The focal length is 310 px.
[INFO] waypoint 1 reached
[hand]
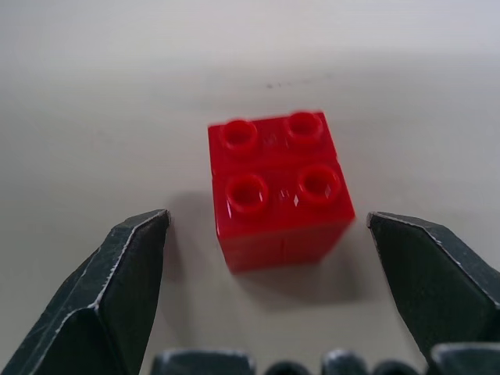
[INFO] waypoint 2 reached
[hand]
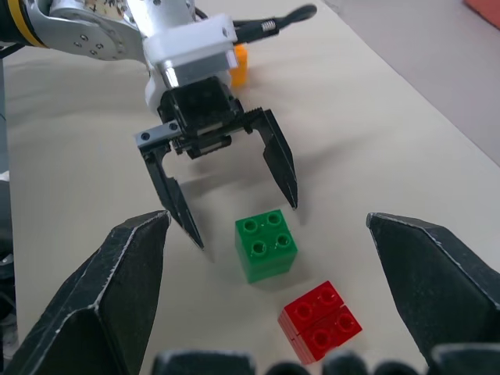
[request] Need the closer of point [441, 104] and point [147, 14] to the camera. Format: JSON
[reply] {"answer": "point [147, 14]"}
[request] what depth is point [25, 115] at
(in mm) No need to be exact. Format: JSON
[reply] {"answer_mm": 280}
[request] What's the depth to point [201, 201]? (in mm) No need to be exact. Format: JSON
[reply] {"answer_mm": 235}
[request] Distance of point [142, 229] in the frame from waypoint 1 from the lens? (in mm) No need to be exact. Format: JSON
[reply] {"answer_mm": 80}
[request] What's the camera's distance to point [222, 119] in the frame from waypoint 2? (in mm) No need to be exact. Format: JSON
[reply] {"answer_mm": 192}
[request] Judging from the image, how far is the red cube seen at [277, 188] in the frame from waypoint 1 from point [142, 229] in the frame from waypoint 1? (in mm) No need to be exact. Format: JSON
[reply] {"answer_mm": 36}
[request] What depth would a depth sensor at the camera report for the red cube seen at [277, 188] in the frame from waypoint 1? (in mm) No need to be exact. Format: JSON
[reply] {"answer_mm": 81}
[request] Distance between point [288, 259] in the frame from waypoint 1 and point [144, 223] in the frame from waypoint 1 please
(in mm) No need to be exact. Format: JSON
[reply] {"answer_mm": 42}
